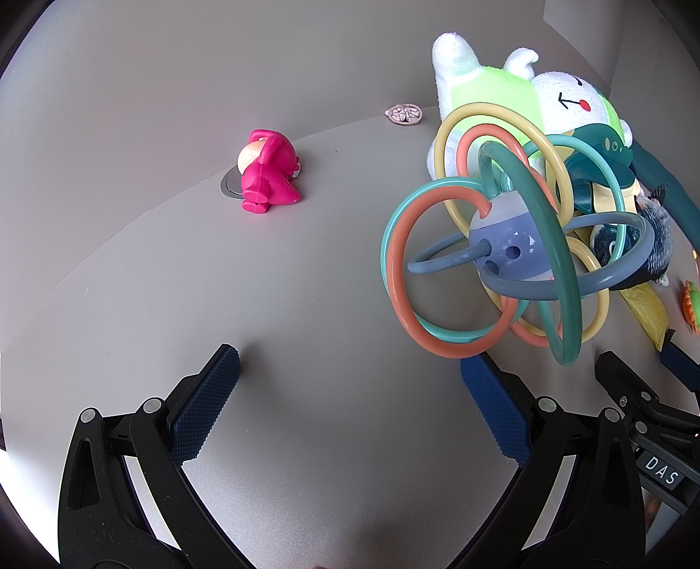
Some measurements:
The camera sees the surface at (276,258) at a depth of 14.7cm.
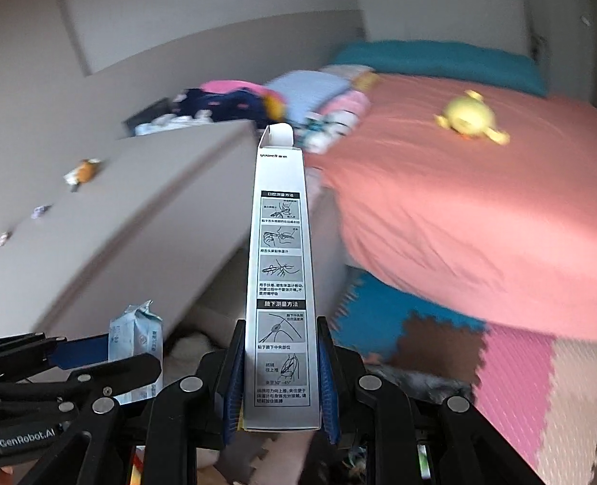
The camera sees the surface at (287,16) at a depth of 117.0cm.
